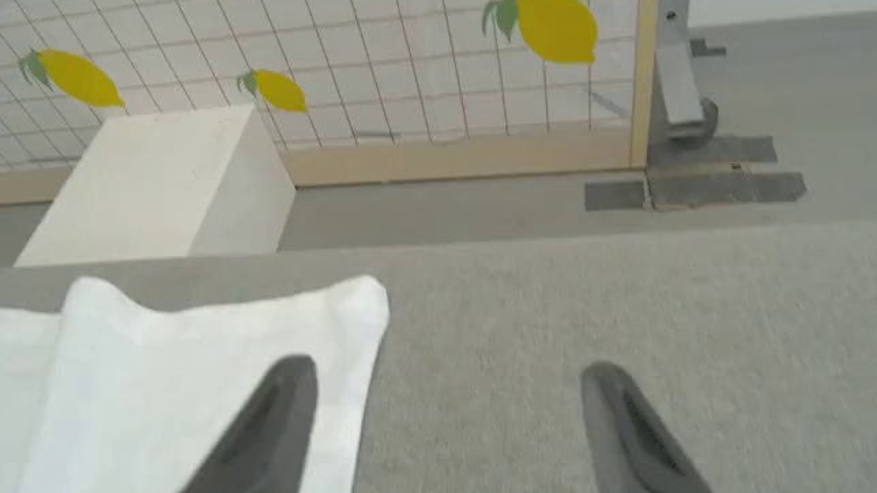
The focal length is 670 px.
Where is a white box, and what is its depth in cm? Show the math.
Location: (180, 189)
Endpoints: (61, 190), (288, 177)
Span in the image = √((288 - 61)² + (190 - 177)²) = 227 px
Physical span ≈ 27.8 cm
Distance from the camera = focal length × physical span / span in the image = 670 × 27.8 / 227 = 82.1 cm
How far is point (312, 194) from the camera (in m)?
0.946
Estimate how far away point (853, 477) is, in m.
0.212
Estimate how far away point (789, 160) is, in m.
0.798
